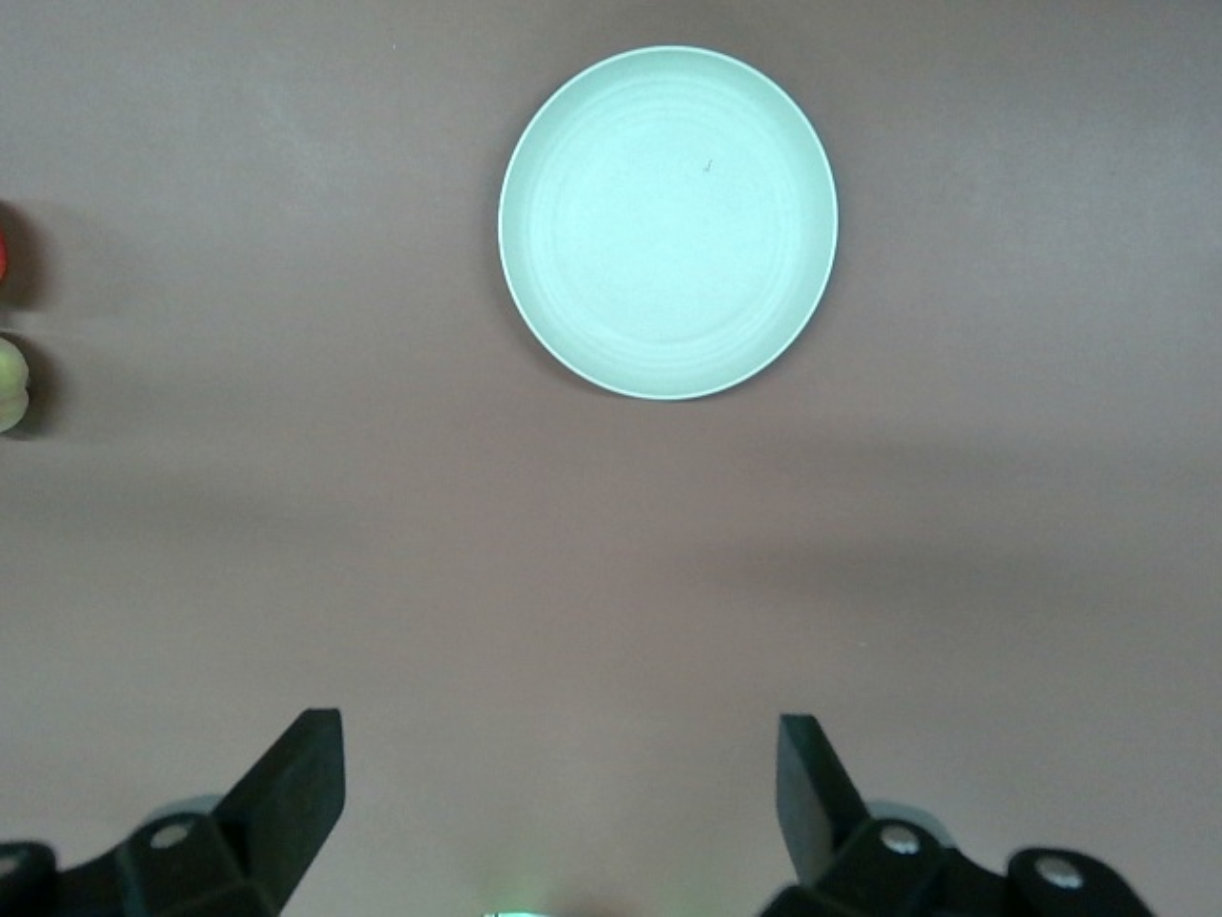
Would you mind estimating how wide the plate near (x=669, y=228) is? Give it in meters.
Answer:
0.225 meters
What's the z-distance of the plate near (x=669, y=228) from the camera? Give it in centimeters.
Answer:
50.7 centimeters
